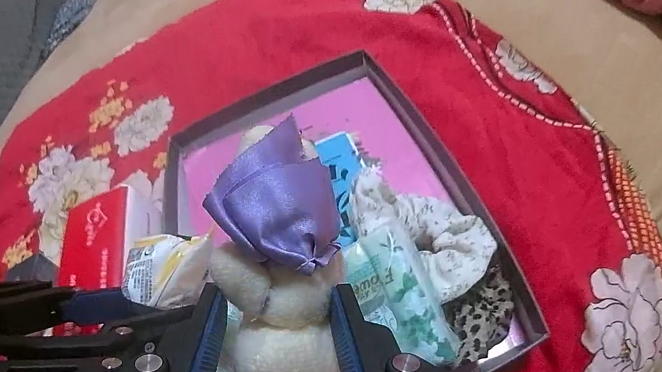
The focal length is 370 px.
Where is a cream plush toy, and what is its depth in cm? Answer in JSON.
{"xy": [283, 351], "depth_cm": 10.6}
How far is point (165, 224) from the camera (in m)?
0.304
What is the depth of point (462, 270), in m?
0.174
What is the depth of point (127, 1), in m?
1.019
